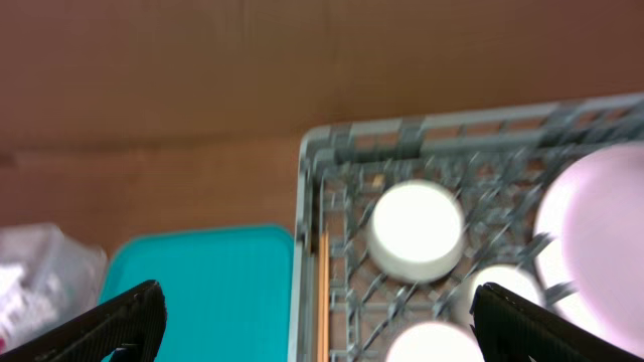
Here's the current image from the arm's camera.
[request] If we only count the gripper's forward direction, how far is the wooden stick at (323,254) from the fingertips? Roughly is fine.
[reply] ~11 inches
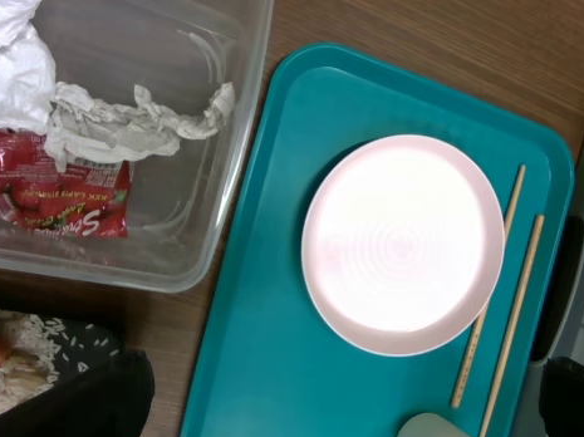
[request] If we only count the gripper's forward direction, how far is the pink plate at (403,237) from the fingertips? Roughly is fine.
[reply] ~10 inches
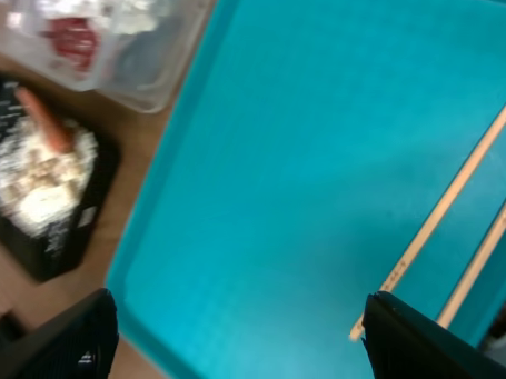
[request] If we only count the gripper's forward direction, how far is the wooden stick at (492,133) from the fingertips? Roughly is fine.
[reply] ~6 inches
